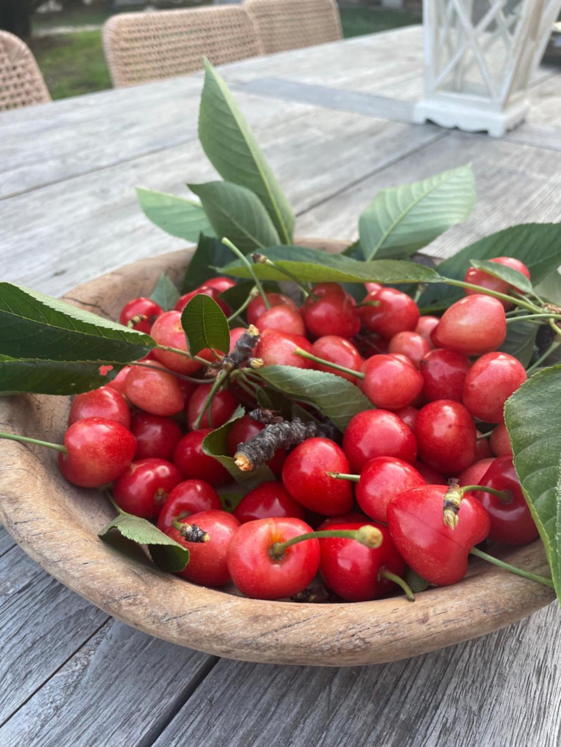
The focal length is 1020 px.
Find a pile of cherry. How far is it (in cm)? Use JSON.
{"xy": [321, 473], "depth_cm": 28.9}
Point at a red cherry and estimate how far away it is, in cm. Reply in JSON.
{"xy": [434, 534], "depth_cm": 27.0}
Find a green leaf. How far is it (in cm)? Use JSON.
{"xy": [333, 267], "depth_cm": 31.2}
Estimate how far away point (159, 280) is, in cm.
35.5
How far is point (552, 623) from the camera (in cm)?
30.0
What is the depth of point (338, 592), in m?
0.283
